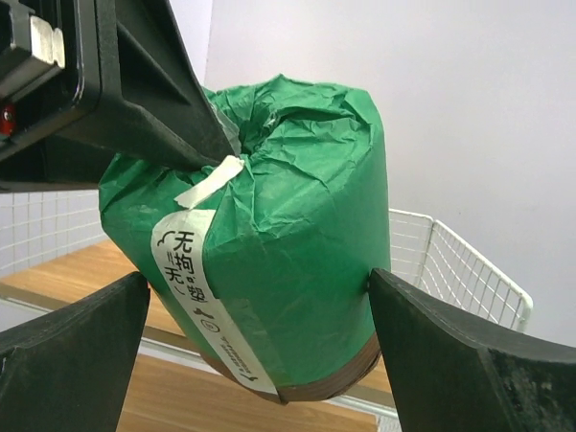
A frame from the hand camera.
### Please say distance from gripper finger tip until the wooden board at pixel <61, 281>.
About 17.0cm

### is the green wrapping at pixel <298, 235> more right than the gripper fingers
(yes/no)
Yes

